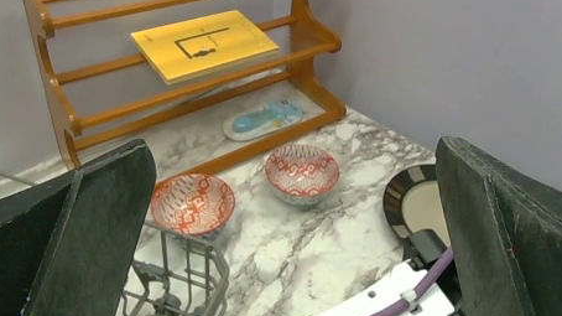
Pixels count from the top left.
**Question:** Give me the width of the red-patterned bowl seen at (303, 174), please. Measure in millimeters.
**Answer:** ~118 millimeters

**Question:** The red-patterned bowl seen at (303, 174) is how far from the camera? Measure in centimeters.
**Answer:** ~82.9 centimeters

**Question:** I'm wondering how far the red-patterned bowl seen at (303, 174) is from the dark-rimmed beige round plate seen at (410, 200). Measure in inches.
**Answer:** ~7.2 inches

